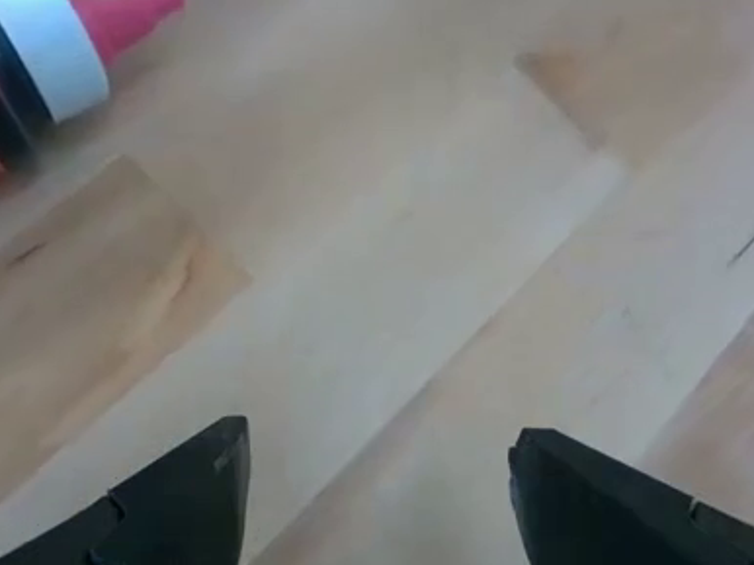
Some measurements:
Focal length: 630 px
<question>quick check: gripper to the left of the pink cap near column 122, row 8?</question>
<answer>nope</answer>
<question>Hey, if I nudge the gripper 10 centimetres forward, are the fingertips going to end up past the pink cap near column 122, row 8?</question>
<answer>yep</answer>
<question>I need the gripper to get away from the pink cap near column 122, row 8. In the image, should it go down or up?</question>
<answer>down</answer>
